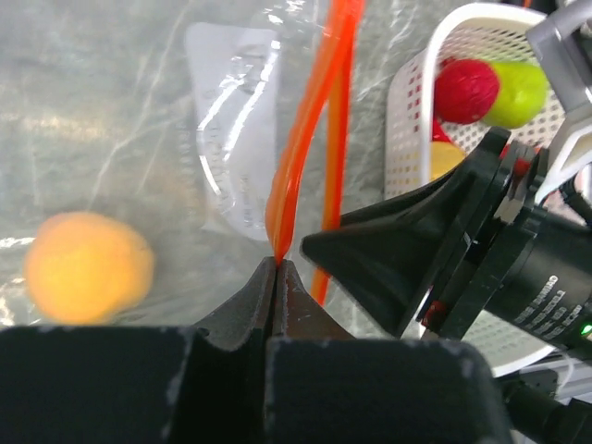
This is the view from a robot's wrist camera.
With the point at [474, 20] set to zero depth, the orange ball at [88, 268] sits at -8.7 centimeters.
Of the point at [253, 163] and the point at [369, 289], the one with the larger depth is the point at [253, 163].
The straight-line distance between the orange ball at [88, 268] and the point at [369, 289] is 17.7 centimeters.
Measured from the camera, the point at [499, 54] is 39.3 centimeters away.
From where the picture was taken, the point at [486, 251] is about 15.4 centimeters away.
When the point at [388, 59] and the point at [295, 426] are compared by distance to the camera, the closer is the point at [295, 426].
